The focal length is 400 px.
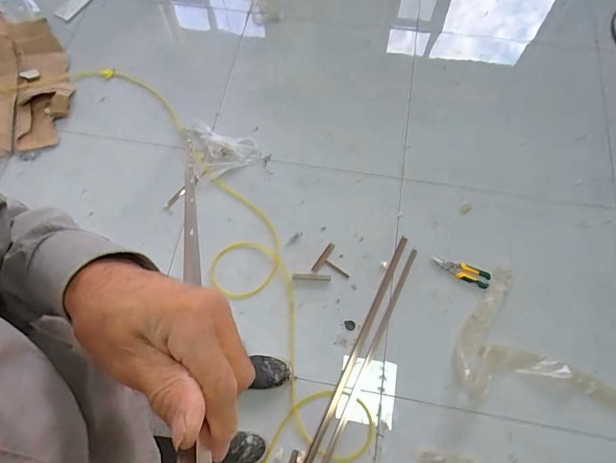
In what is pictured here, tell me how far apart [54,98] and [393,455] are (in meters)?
1.863

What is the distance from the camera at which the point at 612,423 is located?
122.0 centimetres

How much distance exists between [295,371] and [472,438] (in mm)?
565

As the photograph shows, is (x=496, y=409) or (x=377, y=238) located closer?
(x=496, y=409)

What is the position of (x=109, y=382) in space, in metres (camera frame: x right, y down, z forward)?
(-0.167, 0.126, 0.333)

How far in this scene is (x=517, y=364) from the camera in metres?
1.282

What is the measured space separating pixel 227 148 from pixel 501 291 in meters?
1.133

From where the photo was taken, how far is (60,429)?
228 millimetres

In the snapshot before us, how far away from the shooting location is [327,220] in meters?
1.480

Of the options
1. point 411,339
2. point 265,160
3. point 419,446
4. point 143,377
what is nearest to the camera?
point 143,377

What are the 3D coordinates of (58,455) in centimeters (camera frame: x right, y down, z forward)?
(-13.9, 12.5, 21.9)

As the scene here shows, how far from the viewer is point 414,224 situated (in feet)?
4.845

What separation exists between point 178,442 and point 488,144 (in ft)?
5.451

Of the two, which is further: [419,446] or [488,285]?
[488,285]

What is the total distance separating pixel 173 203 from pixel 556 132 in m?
1.539

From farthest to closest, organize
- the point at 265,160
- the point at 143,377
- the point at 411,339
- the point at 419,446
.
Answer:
1. the point at 265,160
2. the point at 411,339
3. the point at 419,446
4. the point at 143,377

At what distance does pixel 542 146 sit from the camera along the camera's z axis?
1.634m

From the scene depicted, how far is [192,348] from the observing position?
21.9 cm

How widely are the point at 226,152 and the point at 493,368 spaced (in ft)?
4.026

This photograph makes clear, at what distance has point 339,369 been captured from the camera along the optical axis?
1302 mm

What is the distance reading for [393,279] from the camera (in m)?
1.415

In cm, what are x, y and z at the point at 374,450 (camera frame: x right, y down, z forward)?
(19.9, 66.0, 121.1)
